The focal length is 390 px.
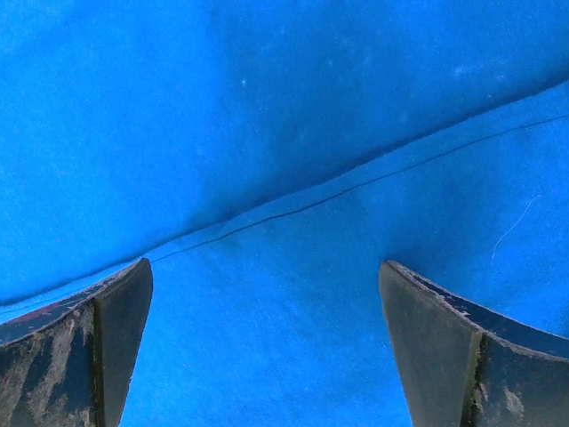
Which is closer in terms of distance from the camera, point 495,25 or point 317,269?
point 495,25

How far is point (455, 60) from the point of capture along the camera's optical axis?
5.07 inches

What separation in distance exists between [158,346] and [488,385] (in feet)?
0.552

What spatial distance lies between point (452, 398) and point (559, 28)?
0.372 feet

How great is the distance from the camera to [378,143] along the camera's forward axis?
0.468 ft

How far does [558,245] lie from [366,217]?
65 millimetres

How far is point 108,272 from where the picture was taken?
19.8 cm

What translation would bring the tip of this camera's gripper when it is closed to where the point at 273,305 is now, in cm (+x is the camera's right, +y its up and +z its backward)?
(0.2, -2.0, -2.4)

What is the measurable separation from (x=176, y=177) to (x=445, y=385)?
0.133 meters

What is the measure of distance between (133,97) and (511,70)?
0.488 feet

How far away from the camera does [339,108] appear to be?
14.4 centimetres

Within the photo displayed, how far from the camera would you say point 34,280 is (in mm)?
220

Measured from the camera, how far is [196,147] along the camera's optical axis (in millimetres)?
167

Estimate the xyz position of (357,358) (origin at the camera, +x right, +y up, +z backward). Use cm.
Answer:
(3.1, -6.2, -16.5)

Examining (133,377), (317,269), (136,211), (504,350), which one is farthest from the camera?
(133,377)

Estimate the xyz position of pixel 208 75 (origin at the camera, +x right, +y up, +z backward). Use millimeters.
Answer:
(-31, 57, -158)

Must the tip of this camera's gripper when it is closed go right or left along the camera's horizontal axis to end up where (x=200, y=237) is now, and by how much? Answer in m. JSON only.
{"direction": "left", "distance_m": 0.032}

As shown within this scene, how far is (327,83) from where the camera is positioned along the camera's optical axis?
0.144m

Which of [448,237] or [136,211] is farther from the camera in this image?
[136,211]

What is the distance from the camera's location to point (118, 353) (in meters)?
0.113

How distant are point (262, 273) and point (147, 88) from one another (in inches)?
3.79

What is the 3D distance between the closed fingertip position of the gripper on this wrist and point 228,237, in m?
0.031

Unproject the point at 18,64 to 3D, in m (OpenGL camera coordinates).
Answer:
(-0.133, 0.075, -0.188)

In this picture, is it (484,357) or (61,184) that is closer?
(484,357)

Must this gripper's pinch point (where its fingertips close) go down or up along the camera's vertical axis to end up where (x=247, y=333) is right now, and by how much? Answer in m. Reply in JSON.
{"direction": "down", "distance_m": 0.035}

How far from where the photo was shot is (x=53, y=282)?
21.5 centimetres

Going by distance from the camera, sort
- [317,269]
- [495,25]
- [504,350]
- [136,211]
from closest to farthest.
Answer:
[504,350], [495,25], [317,269], [136,211]
